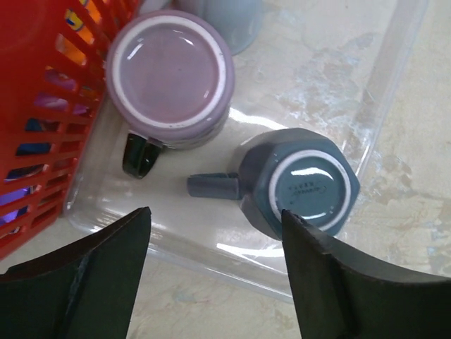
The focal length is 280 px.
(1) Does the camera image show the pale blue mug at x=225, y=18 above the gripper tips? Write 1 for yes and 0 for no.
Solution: 1
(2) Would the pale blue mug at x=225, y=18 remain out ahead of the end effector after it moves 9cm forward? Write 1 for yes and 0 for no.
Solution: 1
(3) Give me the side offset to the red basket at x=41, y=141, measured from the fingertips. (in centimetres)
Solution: left: 10.5cm
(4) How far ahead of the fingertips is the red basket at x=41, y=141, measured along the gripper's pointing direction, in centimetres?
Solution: approx. 4.3cm
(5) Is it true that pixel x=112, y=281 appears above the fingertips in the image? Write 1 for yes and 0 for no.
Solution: 0
